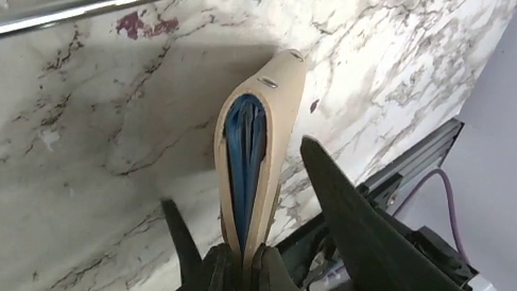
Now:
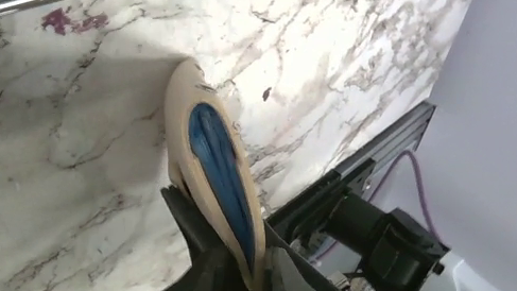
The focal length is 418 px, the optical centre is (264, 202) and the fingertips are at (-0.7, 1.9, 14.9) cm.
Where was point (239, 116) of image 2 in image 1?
[286, 127]
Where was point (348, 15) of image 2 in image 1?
[399, 29]
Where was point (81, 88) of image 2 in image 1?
[144, 94]
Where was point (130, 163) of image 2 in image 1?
[179, 171]
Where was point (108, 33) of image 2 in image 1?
[177, 38]
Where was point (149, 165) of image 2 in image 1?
[196, 174]
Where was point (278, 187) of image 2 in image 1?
[311, 199]
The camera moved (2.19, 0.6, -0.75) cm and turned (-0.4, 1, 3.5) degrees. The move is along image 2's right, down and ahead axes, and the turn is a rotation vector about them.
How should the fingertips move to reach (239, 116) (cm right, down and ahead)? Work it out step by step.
Match in image 1: (286, 127)
Lens distortion: small
Corrected for the turn = (286, 127) rotated by (0.4, -1, -3.5) degrees = (274, 123)
Shift in x = 274 - 239 = 35 px
Pixels from centre = 274 - 264 = 10 px
Depth = (focal length * move right - pixels from centre * move ahead) / shift = (418 * 2.19 - 10 * (-0.75)) / 35 = (915.42 - (-7.5)) / 35 = 922.92 / 35 = 26.4 cm
Right of the camera = (x - centre x) * depth / focal length = (239 - 264) * 26.4 / 418 = -1.6 cm
Down from the camera = (y - centre y) * depth / focal length = (116 - 202) * 26.4 / 418 = -5.4 cm
Offset = (right, down, depth) - fingertips = (-1.6, -5.4, 26.4) - (-0.7, 1.9, 14.9) = (-0.9, -7.3, 11.5) cm
Between the fingers? no
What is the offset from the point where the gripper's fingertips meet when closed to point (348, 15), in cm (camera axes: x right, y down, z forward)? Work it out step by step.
Match in image 1: (399, 29)
Lens distortion: small
Corrected for the turn = (399, 29) rotated by (0.4, -1, -3.5) degrees = (381, 19)
Shift in x = 381 - 348 = 33 px
Pixels from centre = 381 - 264 = 117 px
Depth = (focal length * move right - pixels from centre * move ahead) / shift = (418 * 2.19 - 117 * (-0.75)) / 33 = (915.42 - (-87.75)) / 33 = 1003.17 / 33 = 30.4 cm
Right of the camera = (x - centre x) * depth / focal length = (348 - 264) * 30.4 / 418 = 6.1 cm
Down from the camera = (y - centre y) * depth / focal length = (15 - 202) * 30.4 / 418 = -13.6 cm
Offset = (right, down, depth) - fingertips = (6.1, -13.6, 30.4) - (-0.7, 1.9, 14.9) = (6.8, -15.5, 15.5) cm
Between the fingers? no
